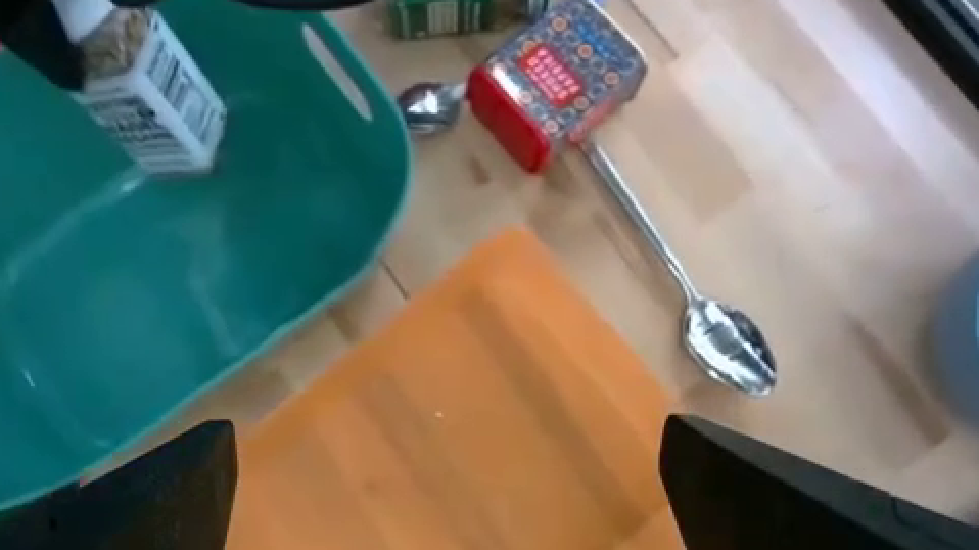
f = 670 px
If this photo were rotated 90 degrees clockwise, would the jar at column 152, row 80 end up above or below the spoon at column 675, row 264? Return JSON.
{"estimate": "above"}
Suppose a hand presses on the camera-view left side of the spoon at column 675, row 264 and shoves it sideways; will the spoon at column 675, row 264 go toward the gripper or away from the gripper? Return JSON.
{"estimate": "away from the gripper"}
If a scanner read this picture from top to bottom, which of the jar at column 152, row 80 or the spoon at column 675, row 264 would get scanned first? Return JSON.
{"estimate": "the jar"}
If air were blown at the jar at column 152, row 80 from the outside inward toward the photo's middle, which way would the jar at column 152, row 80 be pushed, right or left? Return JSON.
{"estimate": "right"}
